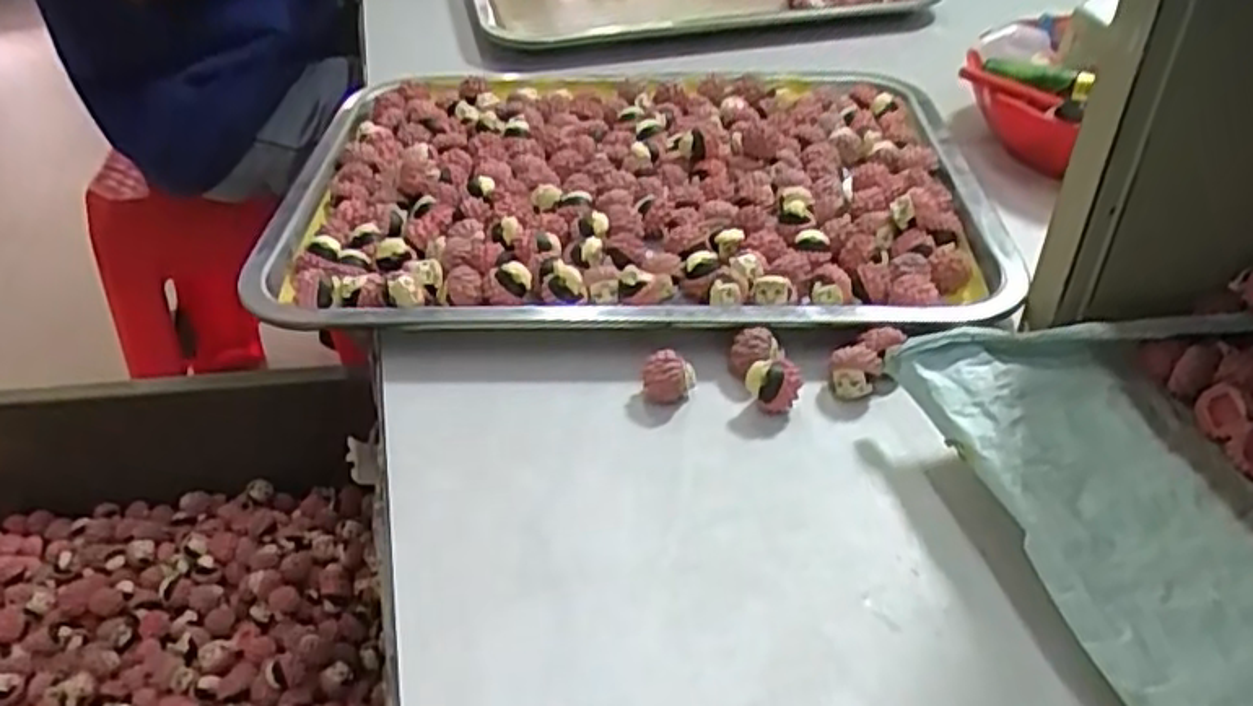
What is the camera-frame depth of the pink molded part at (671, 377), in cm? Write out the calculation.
Opposite edges: (668, 348), (668, 405)
Real size parallel to the image plane ≈ 2.3 cm
Size in the image = 405 − 348 = 57 px
Focal length ≈ 940 px
Depth = focal length × real size / size in the image = 940 × 2.3 / 57 = 37.9 cm
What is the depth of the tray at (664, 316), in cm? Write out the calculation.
Opposite edges: (241, 265), (1026, 265)
Real size parallel to the image plane ≈ 42.3 cm
Size in the image = 1026 − 241 = 785 px
Depth = focal length × real size / size in the image = 940 × 42.3 / 785 = 50.7 cm
